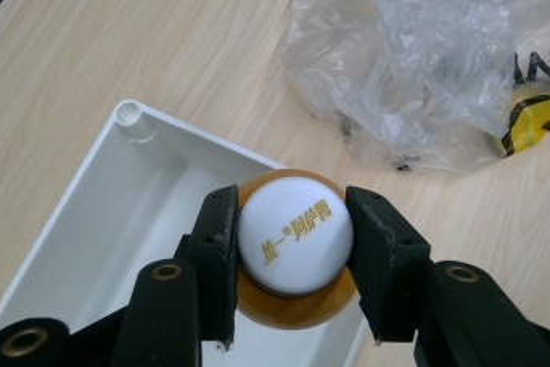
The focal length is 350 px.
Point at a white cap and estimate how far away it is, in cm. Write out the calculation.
Position in the image: (296, 224)
Edges: (295, 177), (295, 295)
Size in the image = 295 - 177 = 118 px
Real size ≈ 3.0 cm
Depth = focal length × real size / size in the image = 350 × 3.0 / 118 = 8.9 cm
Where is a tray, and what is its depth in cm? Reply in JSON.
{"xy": [158, 163], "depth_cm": 28.9}
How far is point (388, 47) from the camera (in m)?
0.228
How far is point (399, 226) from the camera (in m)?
0.080
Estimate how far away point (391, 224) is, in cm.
8.0
